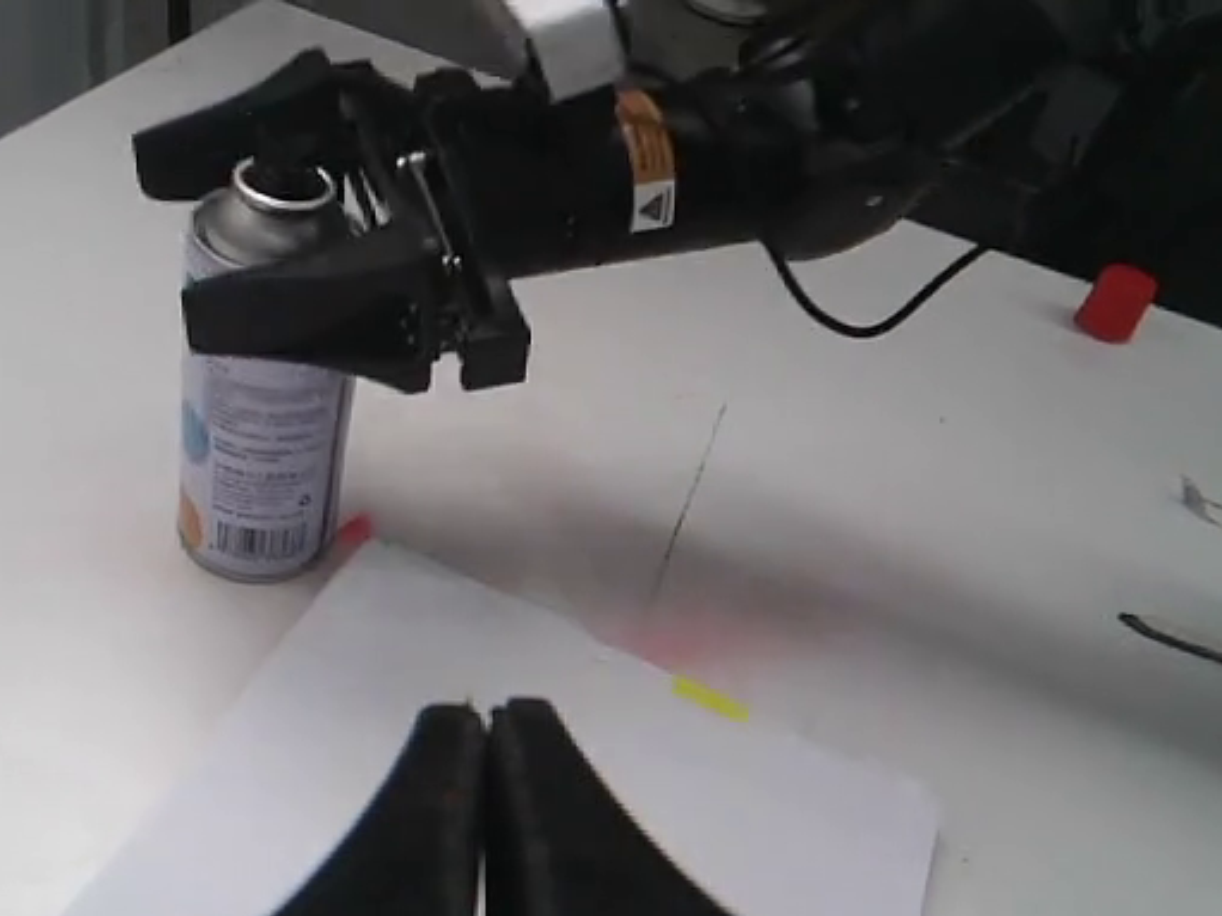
> What's the distance from my viewpoint to the paper (cm)? Roughly is fine.
Looks like 40 centimeters.
> width of the small red cap (cm)? Roughly is fine.
About 4 centimeters.
> The spray can at x=269, y=458 and the paper at x=673, y=816: distance (cm)? Roughly is fine.
approx 18 centimeters
> In this image, which is closer: the small red cap or the spray can?
That's the spray can.
